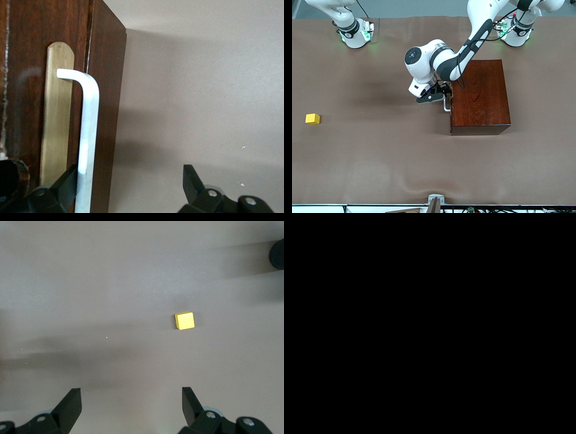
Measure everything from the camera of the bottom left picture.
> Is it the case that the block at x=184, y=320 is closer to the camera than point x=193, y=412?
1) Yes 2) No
2
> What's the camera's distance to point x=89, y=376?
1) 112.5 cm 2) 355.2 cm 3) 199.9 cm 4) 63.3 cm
4
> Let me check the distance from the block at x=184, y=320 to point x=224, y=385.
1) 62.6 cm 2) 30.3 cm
2
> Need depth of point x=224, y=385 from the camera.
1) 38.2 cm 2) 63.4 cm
2
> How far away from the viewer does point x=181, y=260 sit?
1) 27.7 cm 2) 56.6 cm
2
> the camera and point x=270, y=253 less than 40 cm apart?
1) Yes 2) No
2
